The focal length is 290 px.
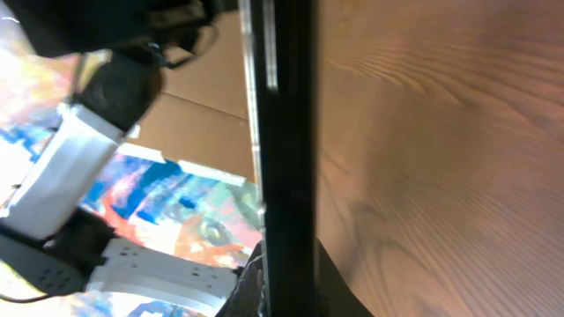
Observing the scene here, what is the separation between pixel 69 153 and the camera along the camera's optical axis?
0.29 meters

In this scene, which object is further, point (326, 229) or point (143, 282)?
point (326, 229)

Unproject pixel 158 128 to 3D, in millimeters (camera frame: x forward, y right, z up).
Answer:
(910, -387, 93)

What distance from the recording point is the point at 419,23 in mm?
473

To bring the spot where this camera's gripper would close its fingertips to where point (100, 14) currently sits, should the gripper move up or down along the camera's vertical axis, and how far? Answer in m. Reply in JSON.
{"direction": "up", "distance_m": 0.127}

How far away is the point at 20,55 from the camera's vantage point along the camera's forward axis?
2.639ft

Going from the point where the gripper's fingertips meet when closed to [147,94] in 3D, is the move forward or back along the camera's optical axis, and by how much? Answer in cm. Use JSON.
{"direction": "forward", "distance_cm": 18.4}

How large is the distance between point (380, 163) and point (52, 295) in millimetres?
479

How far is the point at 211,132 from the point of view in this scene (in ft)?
3.08

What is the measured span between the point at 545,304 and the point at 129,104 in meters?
0.39

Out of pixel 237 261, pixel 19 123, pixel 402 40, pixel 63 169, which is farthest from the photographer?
pixel 237 261

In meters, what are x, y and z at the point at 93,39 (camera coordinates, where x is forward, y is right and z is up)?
(0.183, -0.120, 0.077)

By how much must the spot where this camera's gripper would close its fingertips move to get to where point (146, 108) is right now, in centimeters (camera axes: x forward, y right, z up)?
(19.2, -13.3, 8.4)

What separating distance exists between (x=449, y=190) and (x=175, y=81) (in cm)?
79.8

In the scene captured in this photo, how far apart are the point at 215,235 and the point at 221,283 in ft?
2.24

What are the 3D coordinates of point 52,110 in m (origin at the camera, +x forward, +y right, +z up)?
(0.866, -0.694, 0.143)

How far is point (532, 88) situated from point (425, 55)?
0.627 feet

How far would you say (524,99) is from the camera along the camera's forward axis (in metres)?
0.27

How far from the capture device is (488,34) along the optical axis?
1.102 feet

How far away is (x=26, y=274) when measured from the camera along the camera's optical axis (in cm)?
32.4

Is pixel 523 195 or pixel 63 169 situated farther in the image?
pixel 63 169

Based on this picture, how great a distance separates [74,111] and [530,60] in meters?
0.45

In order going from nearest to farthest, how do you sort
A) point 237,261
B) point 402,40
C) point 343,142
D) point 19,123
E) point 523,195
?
1. point 523,195
2. point 402,40
3. point 343,142
4. point 19,123
5. point 237,261

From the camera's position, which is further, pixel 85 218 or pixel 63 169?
pixel 85 218

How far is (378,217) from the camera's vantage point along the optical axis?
0.43 m

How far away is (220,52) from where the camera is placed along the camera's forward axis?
85.7cm

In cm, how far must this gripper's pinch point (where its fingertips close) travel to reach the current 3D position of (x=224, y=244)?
108.4
